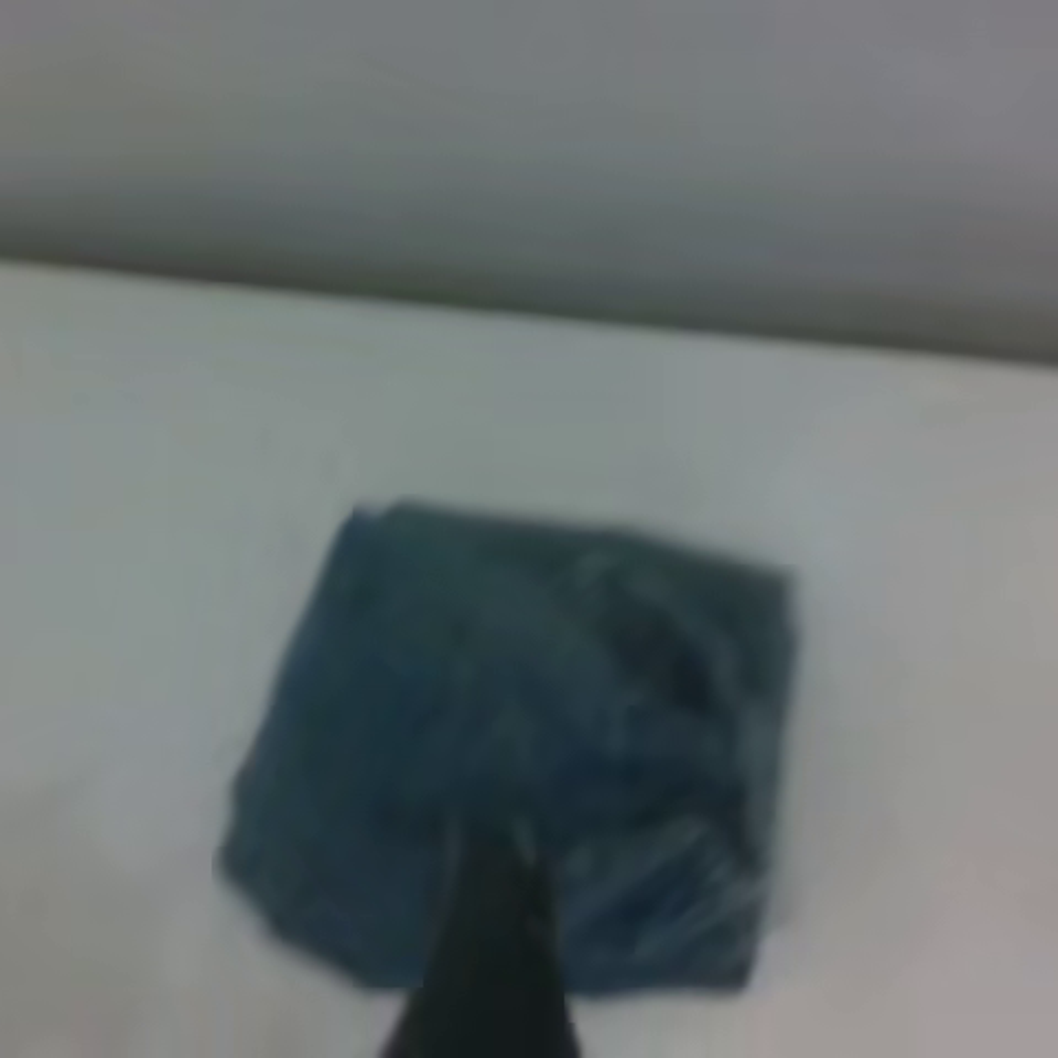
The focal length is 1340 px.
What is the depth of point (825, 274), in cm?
77.8
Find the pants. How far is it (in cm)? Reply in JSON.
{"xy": [530, 730], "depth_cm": 62.0}
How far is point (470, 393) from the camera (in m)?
0.784
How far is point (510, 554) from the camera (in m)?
0.667
